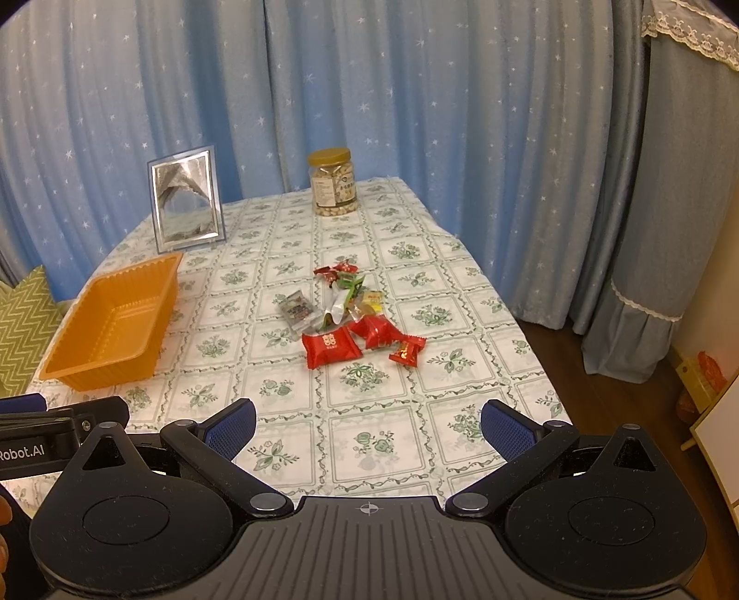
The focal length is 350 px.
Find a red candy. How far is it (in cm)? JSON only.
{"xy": [335, 346], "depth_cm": 39.8}
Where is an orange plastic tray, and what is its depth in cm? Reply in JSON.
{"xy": [109, 342], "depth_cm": 46.8}
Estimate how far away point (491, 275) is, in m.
1.204
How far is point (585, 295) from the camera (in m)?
1.292
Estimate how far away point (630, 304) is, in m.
1.019
